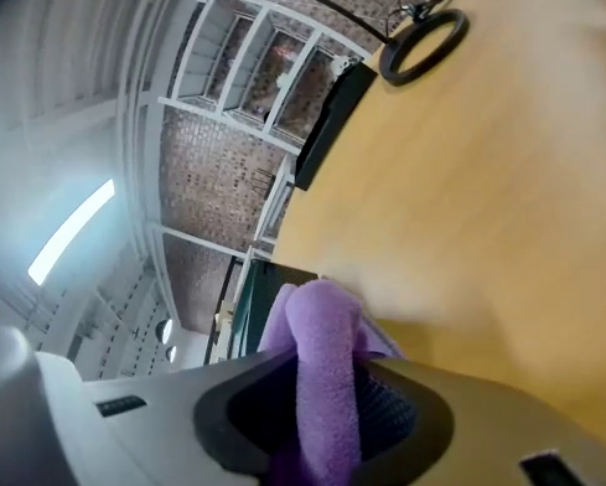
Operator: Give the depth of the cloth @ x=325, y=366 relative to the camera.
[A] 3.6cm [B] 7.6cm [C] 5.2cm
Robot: [B] 7.6cm
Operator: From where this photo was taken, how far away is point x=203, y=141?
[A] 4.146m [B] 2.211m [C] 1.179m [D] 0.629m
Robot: [B] 2.211m
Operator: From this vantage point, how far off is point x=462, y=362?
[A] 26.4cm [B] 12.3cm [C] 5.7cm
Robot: [C] 5.7cm
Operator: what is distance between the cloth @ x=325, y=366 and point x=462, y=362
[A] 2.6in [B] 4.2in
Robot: [A] 2.6in
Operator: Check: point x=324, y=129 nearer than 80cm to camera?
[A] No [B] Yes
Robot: [B] Yes
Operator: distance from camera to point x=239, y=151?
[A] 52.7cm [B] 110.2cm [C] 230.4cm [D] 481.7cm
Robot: [C] 230.4cm
